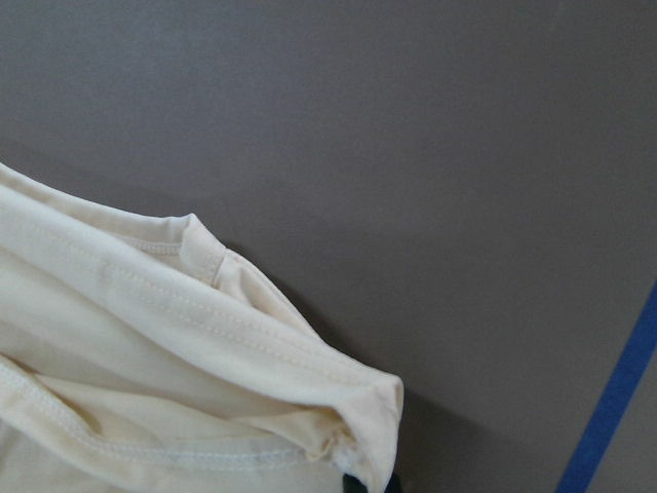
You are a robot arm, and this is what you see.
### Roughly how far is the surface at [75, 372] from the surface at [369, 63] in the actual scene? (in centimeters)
18.9 cm

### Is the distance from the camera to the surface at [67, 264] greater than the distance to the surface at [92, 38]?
Nope

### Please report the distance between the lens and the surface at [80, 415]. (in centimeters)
20.8 cm

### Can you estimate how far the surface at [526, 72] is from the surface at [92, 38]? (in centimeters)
20.6 cm

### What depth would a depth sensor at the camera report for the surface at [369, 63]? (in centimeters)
20.9 cm

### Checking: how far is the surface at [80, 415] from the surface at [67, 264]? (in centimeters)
6.7 cm

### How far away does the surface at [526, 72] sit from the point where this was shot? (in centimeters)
19.6 cm

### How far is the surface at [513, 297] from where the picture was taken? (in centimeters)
19.6 cm

